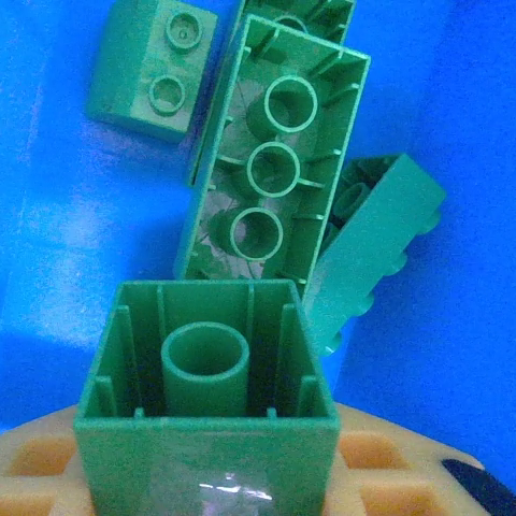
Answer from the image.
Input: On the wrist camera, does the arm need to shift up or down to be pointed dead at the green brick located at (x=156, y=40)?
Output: Shift up, then it points at the green brick located at (x=156, y=40).
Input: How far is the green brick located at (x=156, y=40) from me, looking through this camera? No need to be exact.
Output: The camera is 11 cm from the green brick located at (x=156, y=40).
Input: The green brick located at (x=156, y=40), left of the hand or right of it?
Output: Left, I think.
